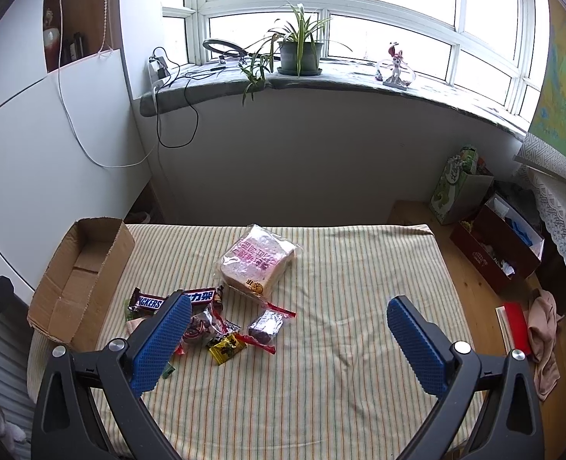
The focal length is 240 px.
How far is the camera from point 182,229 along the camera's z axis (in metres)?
0.43

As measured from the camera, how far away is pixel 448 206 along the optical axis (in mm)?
715

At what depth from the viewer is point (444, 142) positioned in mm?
646

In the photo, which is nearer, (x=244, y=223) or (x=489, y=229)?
(x=489, y=229)

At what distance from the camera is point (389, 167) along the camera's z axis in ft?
2.44

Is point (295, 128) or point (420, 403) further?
point (295, 128)

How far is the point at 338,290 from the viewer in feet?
1.14

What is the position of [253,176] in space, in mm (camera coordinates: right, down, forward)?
(-100, -182, 791)

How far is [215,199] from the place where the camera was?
2.832 ft

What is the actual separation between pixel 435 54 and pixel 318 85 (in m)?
1.15

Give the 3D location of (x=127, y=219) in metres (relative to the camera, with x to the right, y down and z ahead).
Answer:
(-0.608, -0.040, 0.782)

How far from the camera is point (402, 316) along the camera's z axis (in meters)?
0.09

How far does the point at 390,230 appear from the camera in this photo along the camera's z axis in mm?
415

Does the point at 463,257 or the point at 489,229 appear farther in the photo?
the point at 463,257

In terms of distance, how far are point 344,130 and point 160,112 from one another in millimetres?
589

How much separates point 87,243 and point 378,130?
853 mm

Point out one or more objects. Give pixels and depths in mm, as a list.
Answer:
- yellow packet (227, 346): 274 mm
- dark red-ended packet (267, 324): 281 mm

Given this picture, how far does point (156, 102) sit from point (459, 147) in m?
1.05
